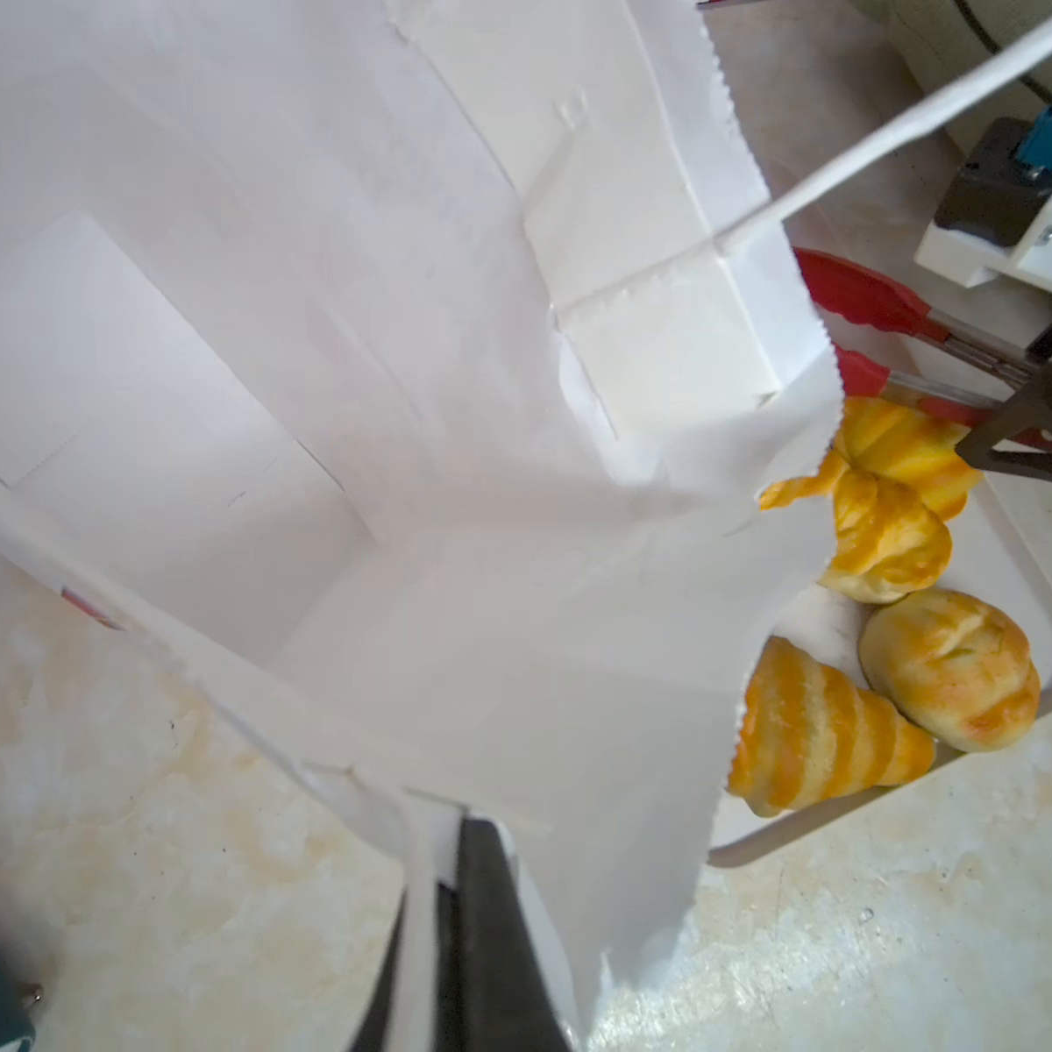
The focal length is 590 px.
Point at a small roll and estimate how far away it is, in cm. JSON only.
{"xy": [945, 651], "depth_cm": 30.0}
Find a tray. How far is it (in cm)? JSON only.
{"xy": [991, 567], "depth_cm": 35.5}
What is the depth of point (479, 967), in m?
0.065
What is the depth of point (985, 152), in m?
0.231
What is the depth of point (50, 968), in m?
0.294
